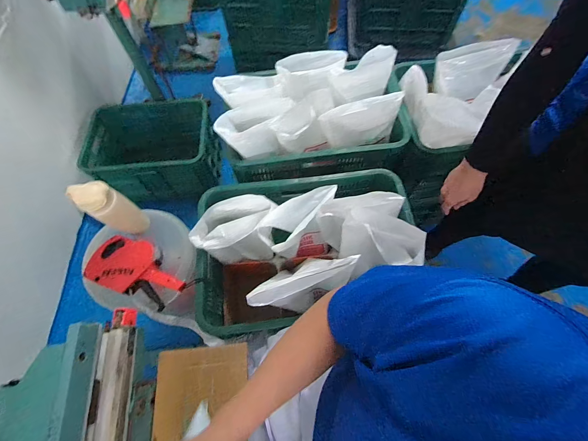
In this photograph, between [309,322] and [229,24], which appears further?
[229,24]

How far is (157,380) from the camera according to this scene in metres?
0.530

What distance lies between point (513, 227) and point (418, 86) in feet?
1.627

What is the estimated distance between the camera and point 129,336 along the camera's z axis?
47.7cm

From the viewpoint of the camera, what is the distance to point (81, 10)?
964 mm

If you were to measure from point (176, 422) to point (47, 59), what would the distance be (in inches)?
56.60

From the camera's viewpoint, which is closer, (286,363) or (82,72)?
(286,363)

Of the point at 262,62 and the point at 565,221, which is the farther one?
the point at 262,62

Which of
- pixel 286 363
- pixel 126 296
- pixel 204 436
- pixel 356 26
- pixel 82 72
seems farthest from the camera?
pixel 356 26

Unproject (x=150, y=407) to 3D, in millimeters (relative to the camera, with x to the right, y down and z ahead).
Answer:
(-260, 339, 503)

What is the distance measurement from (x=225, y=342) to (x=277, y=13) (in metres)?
1.457

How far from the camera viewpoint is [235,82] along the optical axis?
799 millimetres

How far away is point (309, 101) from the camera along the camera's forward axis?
77.5 cm

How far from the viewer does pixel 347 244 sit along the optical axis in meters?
0.672

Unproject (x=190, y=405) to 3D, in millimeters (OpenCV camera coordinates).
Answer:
(-189, 337, 508)

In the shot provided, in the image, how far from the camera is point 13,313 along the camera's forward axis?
996 mm

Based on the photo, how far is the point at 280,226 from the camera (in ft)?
2.185

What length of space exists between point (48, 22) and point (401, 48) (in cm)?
152.5

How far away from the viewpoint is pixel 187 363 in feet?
1.768

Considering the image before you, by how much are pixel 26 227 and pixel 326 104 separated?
4.036ft

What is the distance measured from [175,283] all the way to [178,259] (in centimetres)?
7.9

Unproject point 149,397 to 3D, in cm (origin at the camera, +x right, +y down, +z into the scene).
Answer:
(-26.3, 32.3, 50.7)

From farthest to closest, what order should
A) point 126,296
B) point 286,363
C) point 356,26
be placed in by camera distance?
1. point 356,26
2. point 126,296
3. point 286,363
